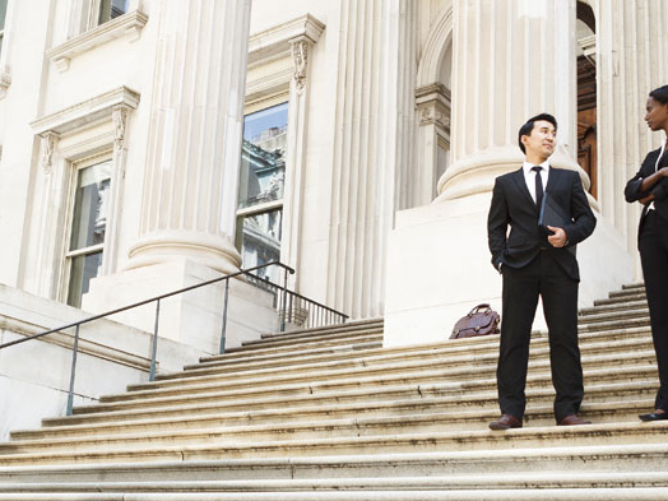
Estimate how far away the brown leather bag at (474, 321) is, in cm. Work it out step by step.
Endpoints: (453, 326), (500, 320)
Actual span ≈ 37.7 cm
Span in pixels = √((500 - 453)² + (326 - 320)²) = 47 px
Focal length ≈ 1080 px
Distance from the camera = focal length × actual span / span in pixels = 1080 × 37.7 / 47 = 866.3 cm
